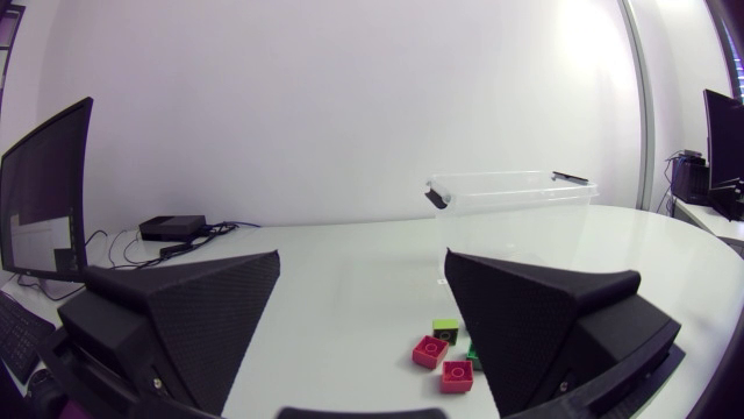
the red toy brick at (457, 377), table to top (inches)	1
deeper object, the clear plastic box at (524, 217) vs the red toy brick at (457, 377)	clear plastic box
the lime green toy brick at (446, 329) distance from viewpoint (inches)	11
